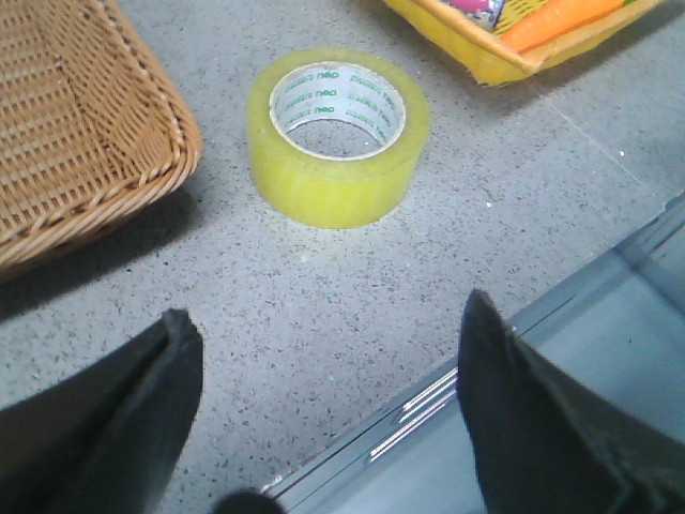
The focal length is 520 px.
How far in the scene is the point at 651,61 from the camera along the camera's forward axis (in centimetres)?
44.6

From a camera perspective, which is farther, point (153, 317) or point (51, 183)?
point (51, 183)

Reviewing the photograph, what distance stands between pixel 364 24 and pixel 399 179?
0.19m

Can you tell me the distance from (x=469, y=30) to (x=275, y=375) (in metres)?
0.24

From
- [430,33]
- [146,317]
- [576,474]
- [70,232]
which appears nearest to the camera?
[576,474]

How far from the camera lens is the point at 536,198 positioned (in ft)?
1.16

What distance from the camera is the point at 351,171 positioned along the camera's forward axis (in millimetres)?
290

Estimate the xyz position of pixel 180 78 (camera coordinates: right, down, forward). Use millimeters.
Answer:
(-118, -112, 383)

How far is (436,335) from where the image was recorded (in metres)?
0.29

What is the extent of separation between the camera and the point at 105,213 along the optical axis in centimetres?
24.0

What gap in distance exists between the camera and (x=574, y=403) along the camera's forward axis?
80 millimetres

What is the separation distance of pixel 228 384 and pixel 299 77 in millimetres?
191

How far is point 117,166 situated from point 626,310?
1.26 m

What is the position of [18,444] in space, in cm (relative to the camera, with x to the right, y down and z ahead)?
(-3.9, 2.6, 6.4)

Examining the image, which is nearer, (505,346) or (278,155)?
(505,346)

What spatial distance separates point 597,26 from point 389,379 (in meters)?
0.27

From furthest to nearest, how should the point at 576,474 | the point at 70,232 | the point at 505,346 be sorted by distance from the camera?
the point at 70,232 > the point at 505,346 > the point at 576,474

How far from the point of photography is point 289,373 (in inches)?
10.80

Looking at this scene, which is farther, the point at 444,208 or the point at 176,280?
the point at 444,208

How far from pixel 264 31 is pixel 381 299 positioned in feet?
0.81

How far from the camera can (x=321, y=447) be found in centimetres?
25.7

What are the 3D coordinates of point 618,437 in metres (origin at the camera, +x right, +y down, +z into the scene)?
(0.037, 0.028, 0.072)

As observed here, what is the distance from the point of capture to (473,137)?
1.243 feet
